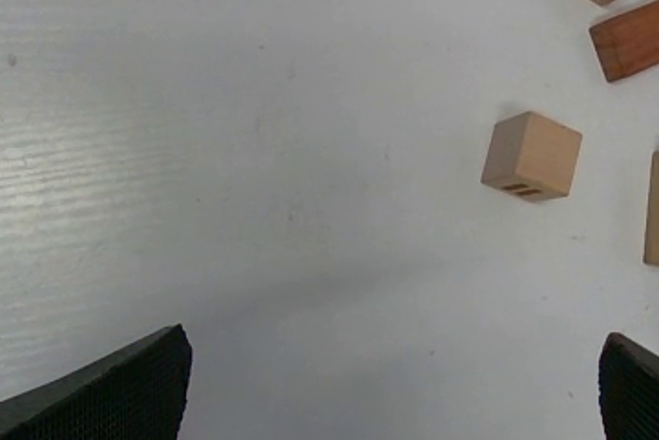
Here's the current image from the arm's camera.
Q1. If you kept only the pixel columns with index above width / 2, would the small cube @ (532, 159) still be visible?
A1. yes

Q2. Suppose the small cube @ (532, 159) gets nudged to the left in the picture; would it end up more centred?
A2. yes

